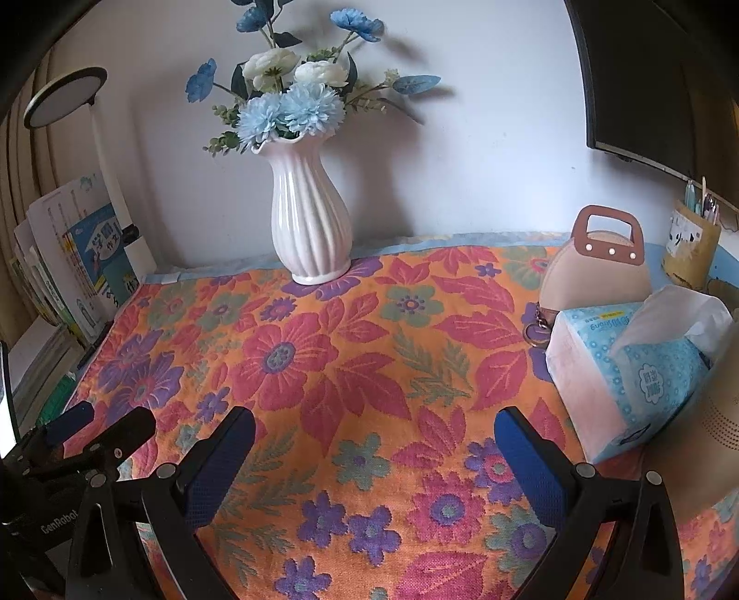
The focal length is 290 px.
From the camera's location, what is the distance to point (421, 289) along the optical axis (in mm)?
283

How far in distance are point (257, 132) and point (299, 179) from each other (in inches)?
2.67

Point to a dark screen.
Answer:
(647, 83)

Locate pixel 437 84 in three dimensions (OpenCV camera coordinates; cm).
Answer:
(8.8, -31.7, 26.9)

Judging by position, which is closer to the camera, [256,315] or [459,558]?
[459,558]

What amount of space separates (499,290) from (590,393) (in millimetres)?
161

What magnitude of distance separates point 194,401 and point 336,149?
1.156 ft

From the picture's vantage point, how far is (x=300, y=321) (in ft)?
0.881

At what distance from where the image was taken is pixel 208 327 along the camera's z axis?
0.924 feet

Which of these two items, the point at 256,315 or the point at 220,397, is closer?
the point at 220,397

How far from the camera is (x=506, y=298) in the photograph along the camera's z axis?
253mm

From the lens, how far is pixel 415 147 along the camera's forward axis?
33.4 cm

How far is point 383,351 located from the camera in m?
0.223

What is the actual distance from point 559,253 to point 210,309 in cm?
37.2

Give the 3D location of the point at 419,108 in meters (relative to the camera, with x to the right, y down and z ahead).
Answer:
(0.064, -0.289, 0.297)

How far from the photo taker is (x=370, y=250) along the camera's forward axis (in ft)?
1.229

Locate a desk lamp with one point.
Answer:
[65,99]

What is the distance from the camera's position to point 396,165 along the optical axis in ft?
1.164

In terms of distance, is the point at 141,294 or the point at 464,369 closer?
the point at 464,369
